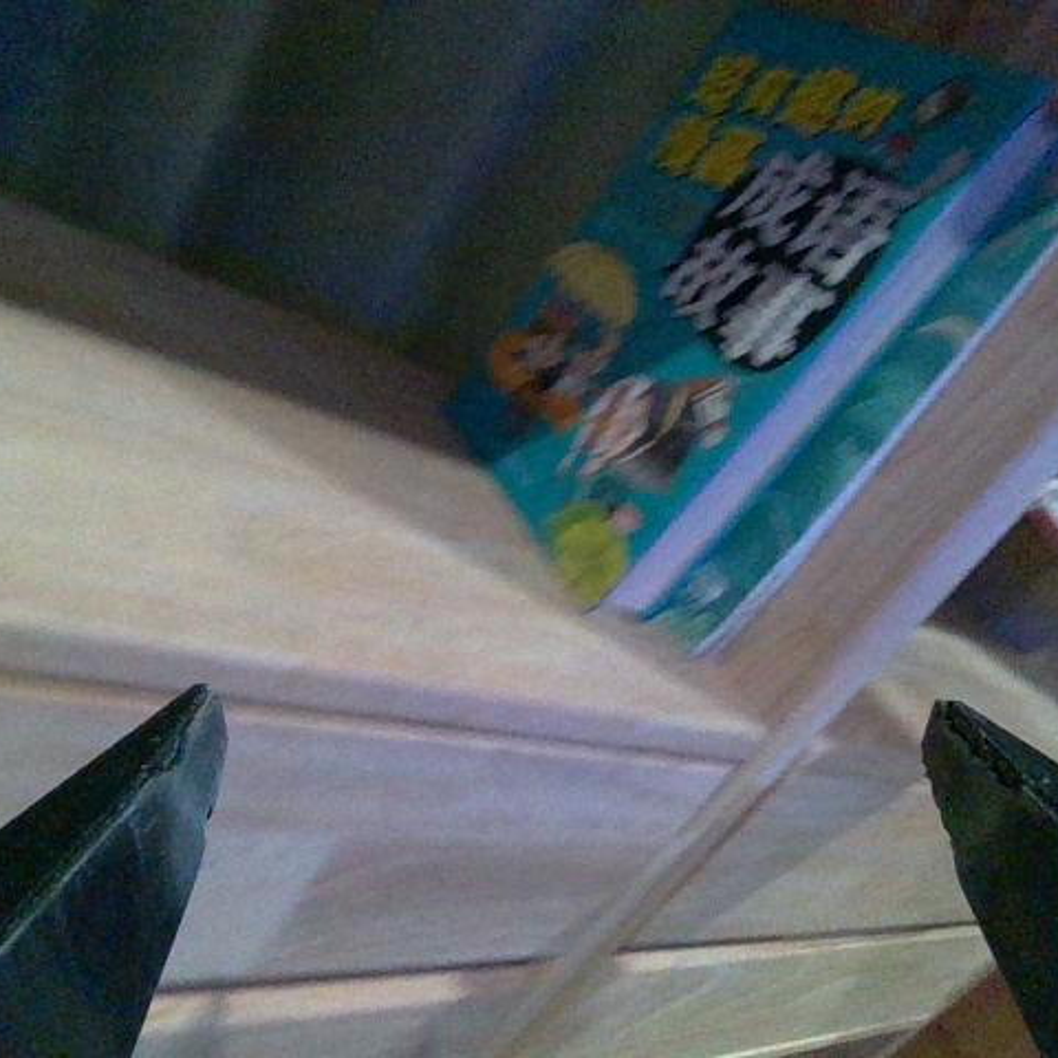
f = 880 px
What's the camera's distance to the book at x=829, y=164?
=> Depth: 30.7 cm.
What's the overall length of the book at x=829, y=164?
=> Around 21.7 cm, longest side.
